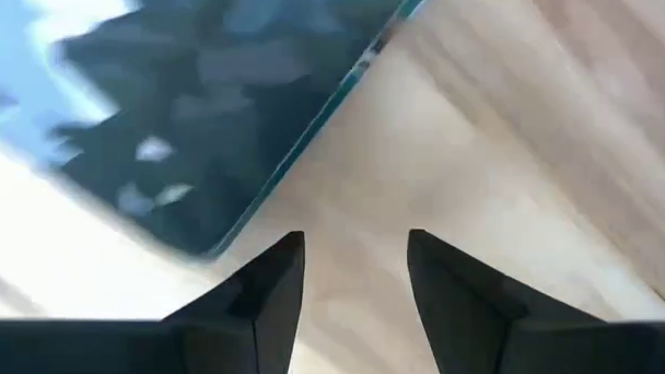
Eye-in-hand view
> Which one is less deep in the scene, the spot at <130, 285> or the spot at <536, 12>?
The spot at <536, 12> is the nearer one.
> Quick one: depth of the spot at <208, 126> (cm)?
Estimated at 11.2cm.
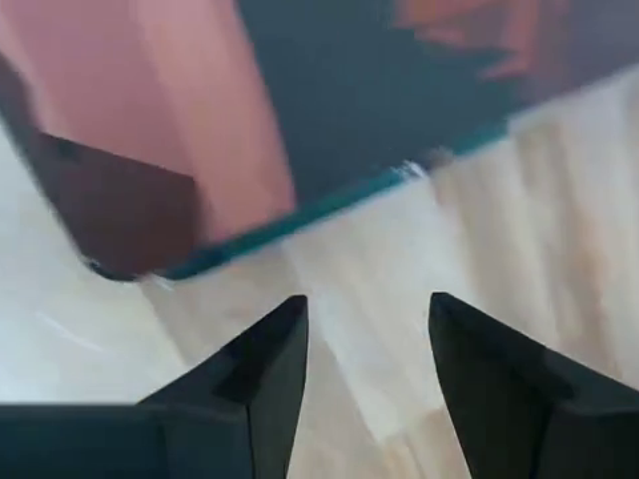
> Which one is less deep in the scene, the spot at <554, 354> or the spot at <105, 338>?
The spot at <554, 354> is the nearer one.
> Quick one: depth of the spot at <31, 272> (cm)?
Estimated at 12.4cm.
